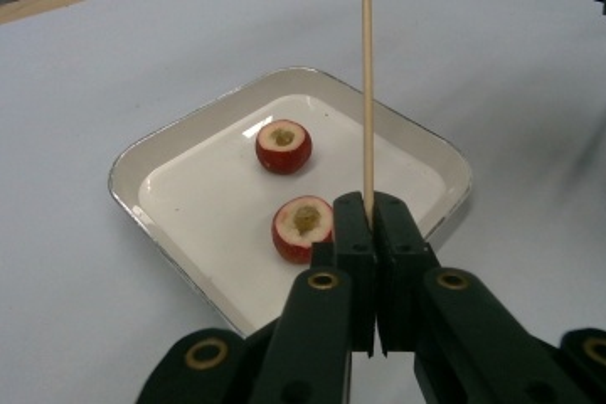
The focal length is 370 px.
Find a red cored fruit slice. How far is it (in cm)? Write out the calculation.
Position in the image: (302, 223)
Edge pixels: (278, 250), (326, 203)
Size in the image = √((326 − 278)² + (250 − 203)²) = 67 px
Actual size ≈ 3.1 cm
Depth = focal length × actual size / size in the image = 370 × 3.1 / 67 = 17.1 cm
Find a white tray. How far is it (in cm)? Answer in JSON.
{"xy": [192, 187], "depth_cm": 20.1}
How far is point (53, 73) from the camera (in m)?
0.266
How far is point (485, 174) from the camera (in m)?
0.220
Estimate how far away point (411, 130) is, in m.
0.218
